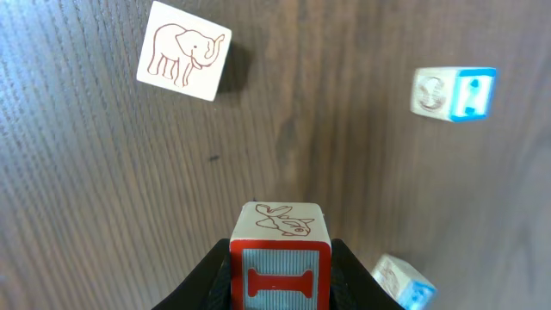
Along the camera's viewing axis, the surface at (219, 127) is 15 centimetres out.
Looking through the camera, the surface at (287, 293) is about 8 centimetres away.
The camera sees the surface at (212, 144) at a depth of 15 centimetres.
